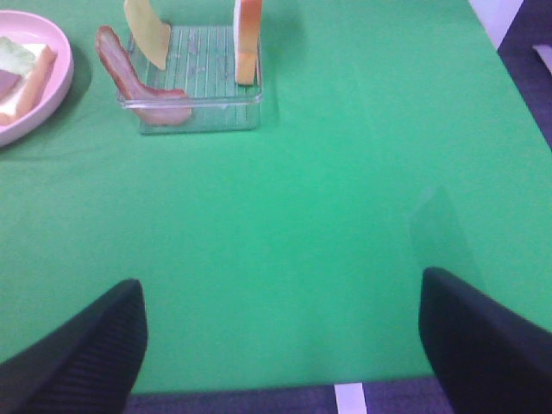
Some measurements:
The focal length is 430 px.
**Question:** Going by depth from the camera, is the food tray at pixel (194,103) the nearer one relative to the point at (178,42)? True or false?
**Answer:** True

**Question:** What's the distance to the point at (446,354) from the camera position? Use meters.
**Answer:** Approx. 0.105 meters

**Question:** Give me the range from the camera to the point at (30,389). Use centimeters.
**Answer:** Approx. 6.9 centimeters

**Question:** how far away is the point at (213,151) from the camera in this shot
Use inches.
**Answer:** Approx. 16.6 inches

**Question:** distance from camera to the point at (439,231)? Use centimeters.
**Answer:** Approx. 37.3 centimeters

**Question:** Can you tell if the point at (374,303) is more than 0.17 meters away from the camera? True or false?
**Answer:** True

